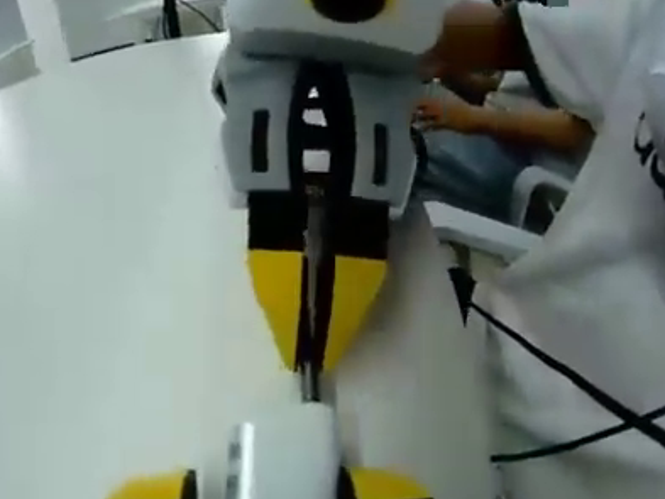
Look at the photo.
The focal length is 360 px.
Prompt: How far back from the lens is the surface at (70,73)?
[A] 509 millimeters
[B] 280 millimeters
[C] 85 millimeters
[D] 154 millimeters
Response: A

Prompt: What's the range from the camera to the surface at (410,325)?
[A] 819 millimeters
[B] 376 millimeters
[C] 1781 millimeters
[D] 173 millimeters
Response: D

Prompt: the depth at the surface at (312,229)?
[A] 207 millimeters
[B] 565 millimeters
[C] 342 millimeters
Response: A

